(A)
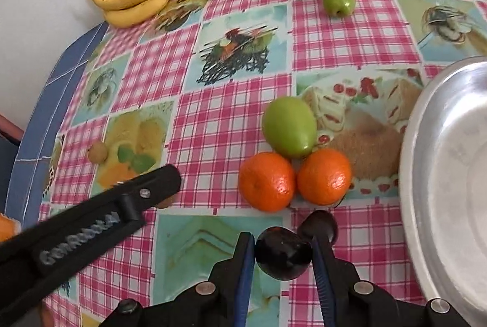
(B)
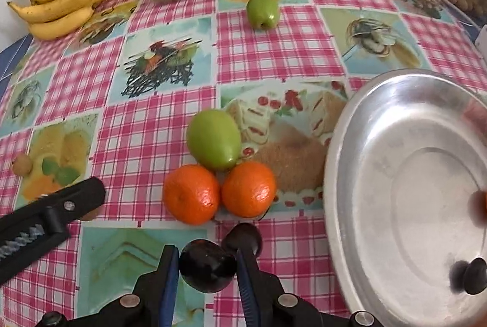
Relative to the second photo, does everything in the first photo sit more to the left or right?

right

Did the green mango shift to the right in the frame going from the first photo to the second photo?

no

